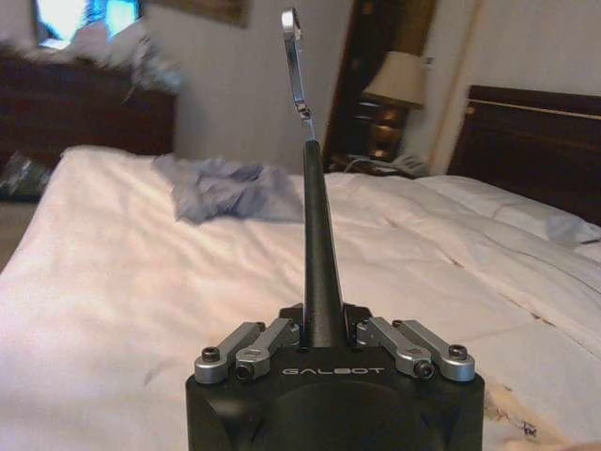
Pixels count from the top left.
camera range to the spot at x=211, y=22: 3.06 metres
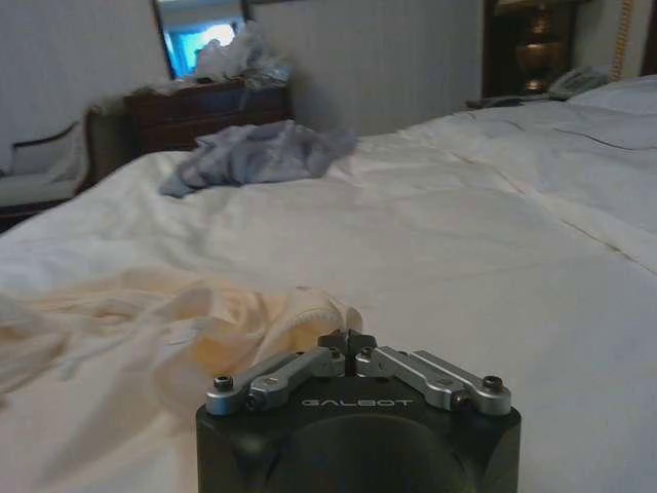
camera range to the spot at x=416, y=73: 3.26 metres
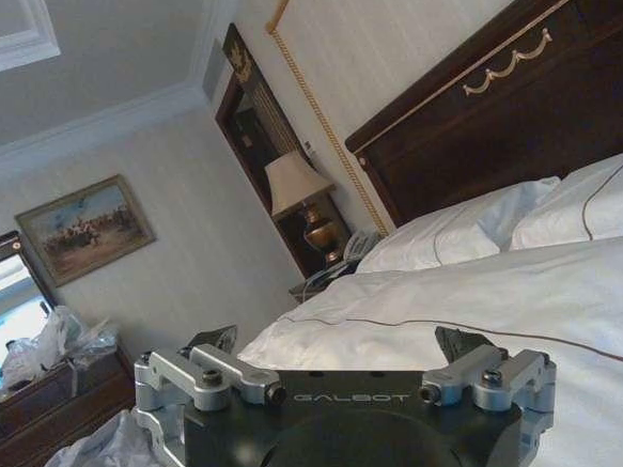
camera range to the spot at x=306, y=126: 2.60 metres
